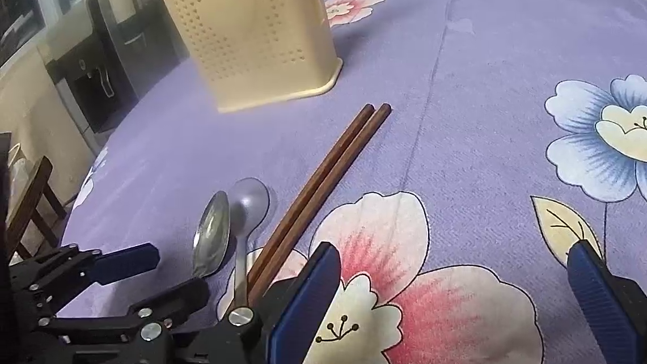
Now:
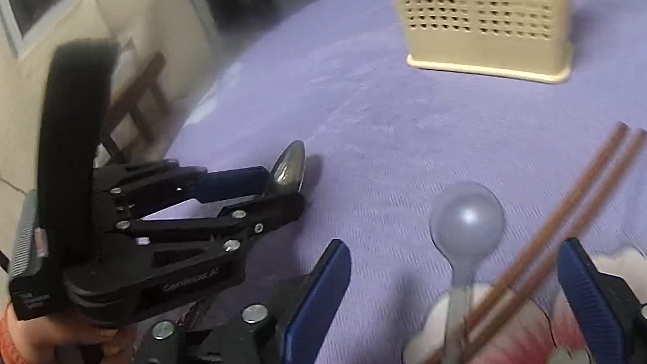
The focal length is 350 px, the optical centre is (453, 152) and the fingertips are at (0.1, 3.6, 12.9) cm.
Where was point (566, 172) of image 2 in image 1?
[322, 154]
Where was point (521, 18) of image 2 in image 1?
[281, 50]
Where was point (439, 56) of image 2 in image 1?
[237, 99]
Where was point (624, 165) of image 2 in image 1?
[368, 136]
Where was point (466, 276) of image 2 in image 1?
[244, 247]
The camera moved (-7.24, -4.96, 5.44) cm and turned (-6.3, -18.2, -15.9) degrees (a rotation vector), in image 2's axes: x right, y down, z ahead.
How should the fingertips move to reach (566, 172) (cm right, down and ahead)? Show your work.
Same point in image 1: (322, 154)
Lens distortion: too large to triangulate
Depth by eye ≈ 18.9 cm
Right of the camera ≈ 6.3 cm
Down from the camera ≈ 1.1 cm
Offset = (right, down, depth) - fingertips = (6.3, 1.1, 18.9) - (0.1, 3.6, 12.9) = (6.2, -2.5, 6.0) cm
Between the fingers? no
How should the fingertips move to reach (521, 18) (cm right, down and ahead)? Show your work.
Same point in image 1: (281, 50)
Lens distortion: too large to triangulate
Depth by eye ≈ 21.7 cm
Right of the camera ≈ 4.5 cm
Down from the camera ≈ -8.9 cm
Offset = (right, down, depth) - fingertips = (4.5, -8.9, 21.7) - (0.1, 3.6, 12.9) = (4.4, -12.5, 8.8) cm
Between the fingers? no
